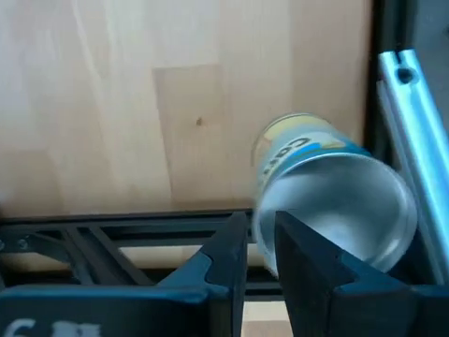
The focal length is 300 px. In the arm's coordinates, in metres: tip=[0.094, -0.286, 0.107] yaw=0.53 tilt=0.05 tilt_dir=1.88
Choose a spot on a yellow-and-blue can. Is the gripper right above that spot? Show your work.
Yellow-and-blue can: pixel (329, 187)
Spot straight below the gripper: (253, 206)
Error right in the picture: about 0.031 m
Error up in the picture: about 0.009 m
Picture right, in the arm's axes = (cos(yaw), sin(yaw)) = (cos(0.53), sin(0.53)) = (0.863, 0.506)
Picture up, in the arm's axes = (-sin(yaw), cos(yaw)) = (-0.506, 0.863)
Move = error right * picture right + error up * picture up = 0.031 * (0.863, 0.506) + 0.009 * (-0.506, 0.863) = (0.022, 0.023) m
New position = tip + move = (0.094, -0.286) + (0.022, 0.023) = (0.116, -0.263) m
Distance to move = sqrt(0.022^2 + 0.023^2) = 0.032 m
Lined up (within 0.02 m)? 0.032 >= 0.02, so no
